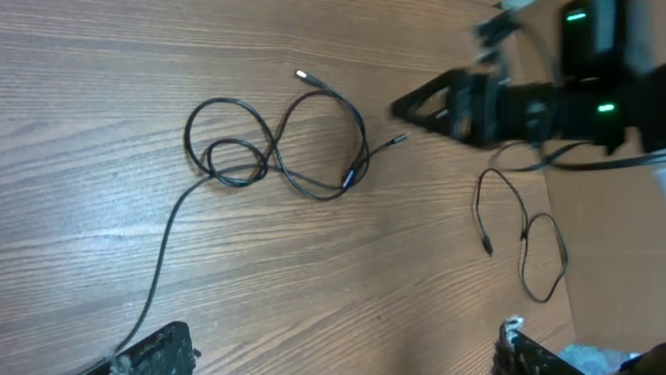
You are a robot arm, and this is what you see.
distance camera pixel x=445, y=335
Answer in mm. 697
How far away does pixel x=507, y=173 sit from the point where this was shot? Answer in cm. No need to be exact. 88
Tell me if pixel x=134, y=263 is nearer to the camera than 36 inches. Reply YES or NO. YES
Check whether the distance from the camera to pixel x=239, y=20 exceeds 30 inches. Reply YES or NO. NO
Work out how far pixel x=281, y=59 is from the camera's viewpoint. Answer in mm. 604
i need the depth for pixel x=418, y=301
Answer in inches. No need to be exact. 27
